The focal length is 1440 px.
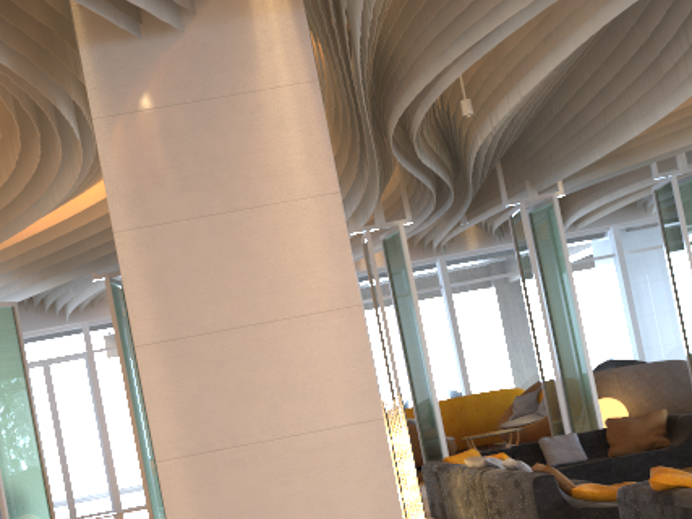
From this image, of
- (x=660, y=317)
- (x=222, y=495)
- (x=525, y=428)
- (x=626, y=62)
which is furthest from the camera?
(x=660, y=317)

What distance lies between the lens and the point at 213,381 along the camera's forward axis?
765 centimetres

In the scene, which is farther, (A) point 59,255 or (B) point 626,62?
(A) point 59,255

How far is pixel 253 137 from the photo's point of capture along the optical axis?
7.83 meters

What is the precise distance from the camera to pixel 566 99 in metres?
14.8

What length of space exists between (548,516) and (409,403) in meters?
14.9

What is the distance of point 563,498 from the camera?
34.0ft

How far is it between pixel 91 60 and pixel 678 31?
6097 millimetres

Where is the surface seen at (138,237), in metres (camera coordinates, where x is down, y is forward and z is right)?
(-0.12, 7.69, -1.12)

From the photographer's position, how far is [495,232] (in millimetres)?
23980

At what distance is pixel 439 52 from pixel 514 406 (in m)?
12.4

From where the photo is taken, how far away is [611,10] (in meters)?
9.60

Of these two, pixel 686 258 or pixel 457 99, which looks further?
pixel 686 258

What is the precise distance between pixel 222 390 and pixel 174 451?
0.42 m

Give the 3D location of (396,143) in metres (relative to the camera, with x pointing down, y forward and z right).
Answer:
(-1.08, 13.59, 0.46)

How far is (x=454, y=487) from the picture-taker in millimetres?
13157

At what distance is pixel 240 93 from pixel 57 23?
127cm

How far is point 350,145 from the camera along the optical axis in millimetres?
14954

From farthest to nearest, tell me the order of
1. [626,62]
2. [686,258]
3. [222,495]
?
1. [686,258]
2. [626,62]
3. [222,495]

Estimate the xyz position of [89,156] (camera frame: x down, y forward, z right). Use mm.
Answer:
(-811, 11308, -2022)

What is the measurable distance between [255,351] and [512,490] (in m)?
3.92

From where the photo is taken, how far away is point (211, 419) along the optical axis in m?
7.62

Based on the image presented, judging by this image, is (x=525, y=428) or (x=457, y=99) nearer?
(x=457, y=99)
